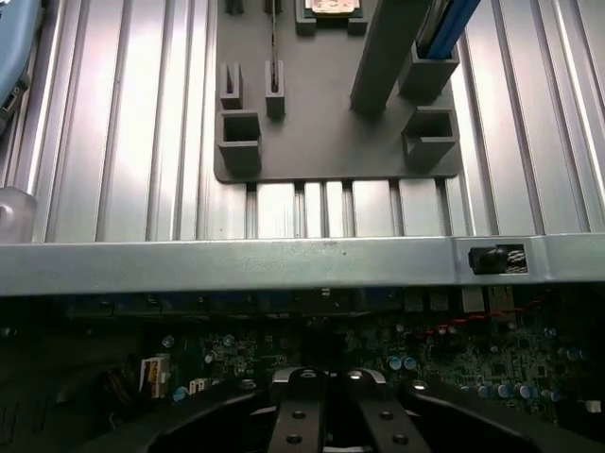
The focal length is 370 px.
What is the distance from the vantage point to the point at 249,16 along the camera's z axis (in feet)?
1.150

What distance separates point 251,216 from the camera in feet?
1.012

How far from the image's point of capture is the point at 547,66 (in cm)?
35.2

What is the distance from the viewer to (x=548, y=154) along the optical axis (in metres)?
0.327

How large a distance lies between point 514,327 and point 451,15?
22.6 cm

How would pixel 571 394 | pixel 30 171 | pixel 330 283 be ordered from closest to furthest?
pixel 330 283 → pixel 571 394 → pixel 30 171

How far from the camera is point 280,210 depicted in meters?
0.307

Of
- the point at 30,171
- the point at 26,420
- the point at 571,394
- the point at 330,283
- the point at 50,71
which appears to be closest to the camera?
the point at 330,283

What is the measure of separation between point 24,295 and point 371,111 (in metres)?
0.288

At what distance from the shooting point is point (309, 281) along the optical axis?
120 millimetres

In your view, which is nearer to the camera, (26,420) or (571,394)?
(26,420)

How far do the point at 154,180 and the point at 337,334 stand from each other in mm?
194

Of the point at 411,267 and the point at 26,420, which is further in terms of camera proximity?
the point at 26,420

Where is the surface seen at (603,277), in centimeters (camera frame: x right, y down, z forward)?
(10.1, 1.6, 12.3)

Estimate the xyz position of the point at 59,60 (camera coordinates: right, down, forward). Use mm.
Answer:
(-221, -155, 335)

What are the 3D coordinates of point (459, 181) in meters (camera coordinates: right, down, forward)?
(0.136, -0.043, 0.318)

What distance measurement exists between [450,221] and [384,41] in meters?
0.150

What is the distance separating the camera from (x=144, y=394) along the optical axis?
20.9 centimetres

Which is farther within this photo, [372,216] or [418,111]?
[372,216]

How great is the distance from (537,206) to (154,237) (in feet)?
1.049

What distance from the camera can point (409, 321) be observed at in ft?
0.859

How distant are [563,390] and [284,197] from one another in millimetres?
246

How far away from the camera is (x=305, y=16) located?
336mm
